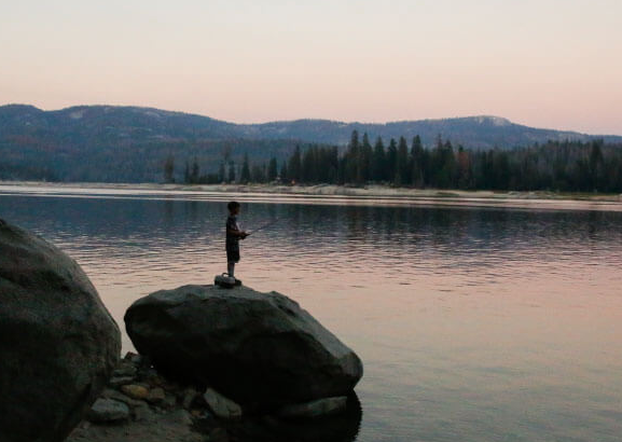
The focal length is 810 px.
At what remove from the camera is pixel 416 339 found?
24.9 metres

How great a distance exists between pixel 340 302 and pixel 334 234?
3528 cm

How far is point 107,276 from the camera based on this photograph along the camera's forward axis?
35.8m

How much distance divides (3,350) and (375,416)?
9.13 meters

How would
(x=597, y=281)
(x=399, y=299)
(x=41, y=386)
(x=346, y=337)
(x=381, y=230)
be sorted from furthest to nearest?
1. (x=381, y=230)
2. (x=597, y=281)
3. (x=399, y=299)
4. (x=346, y=337)
5. (x=41, y=386)

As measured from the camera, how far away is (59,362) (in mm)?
10117

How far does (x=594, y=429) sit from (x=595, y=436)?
1.49ft

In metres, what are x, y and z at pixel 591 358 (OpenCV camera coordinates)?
(7.88, 3.89, 23.08)

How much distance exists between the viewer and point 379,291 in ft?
113

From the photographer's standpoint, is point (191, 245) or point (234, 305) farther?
point (191, 245)

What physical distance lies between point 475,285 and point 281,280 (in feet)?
29.0

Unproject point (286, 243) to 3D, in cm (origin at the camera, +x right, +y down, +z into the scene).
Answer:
(-178, 160, 5743)

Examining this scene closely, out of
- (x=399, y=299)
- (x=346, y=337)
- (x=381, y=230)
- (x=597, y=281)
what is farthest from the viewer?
(x=381, y=230)

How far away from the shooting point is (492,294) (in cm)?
3439

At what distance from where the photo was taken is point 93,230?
65262 mm

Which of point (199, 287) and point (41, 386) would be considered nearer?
point (41, 386)

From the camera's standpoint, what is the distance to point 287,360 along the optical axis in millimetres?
17275

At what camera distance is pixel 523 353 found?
76.9ft

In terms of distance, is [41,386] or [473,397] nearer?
[41,386]

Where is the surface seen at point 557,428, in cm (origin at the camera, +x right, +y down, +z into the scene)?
(492, 415, 1630)

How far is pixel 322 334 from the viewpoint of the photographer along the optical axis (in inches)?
708

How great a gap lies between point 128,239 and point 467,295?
29.6m

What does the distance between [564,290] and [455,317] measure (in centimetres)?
978
